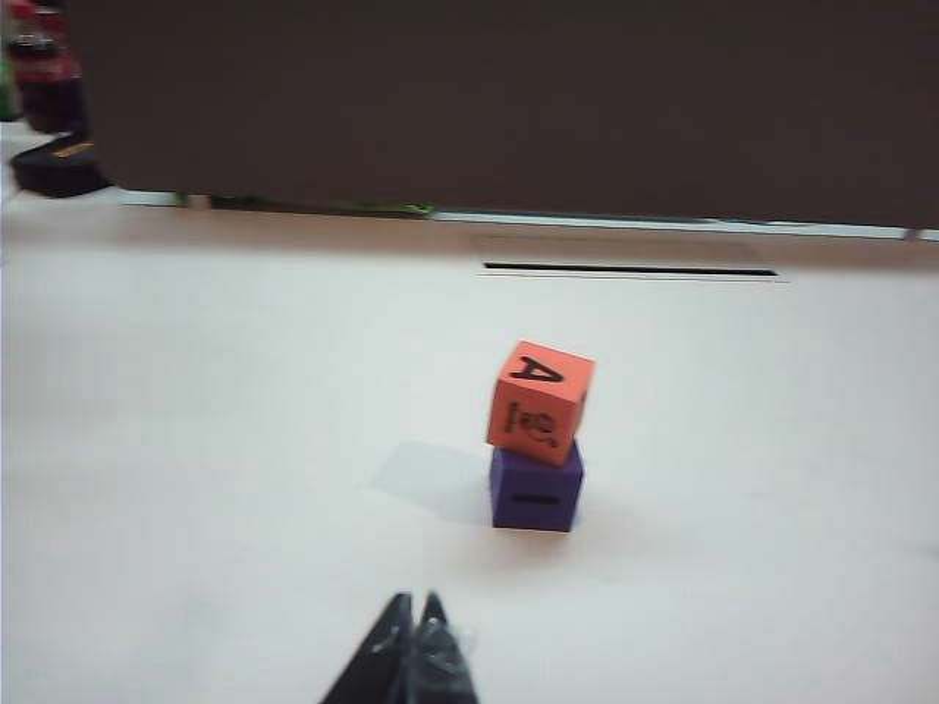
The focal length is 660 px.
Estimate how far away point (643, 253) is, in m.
0.834
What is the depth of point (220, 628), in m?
0.344
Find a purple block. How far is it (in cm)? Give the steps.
Location: (536, 492)
Endpoints: (490, 486), (580, 486)
Apparent size = 580 - 490 = 90 px
Actual size ~ 5.6 cm
Depth = focal length * actual size / apparent size = 660 * 5.6 / 90 = 41.1 cm
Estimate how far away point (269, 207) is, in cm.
81.1
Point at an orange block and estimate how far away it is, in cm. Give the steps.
Location: (543, 382)
Endpoints: (523, 453), (553, 350)
Apparent size = sqrt((553 - 523)**2 + (453 - 350)**2) = 107 px
Actual size ~ 6.7 cm
Depth = focal length * actual size / apparent size = 660 * 6.7 / 107 = 41.3 cm
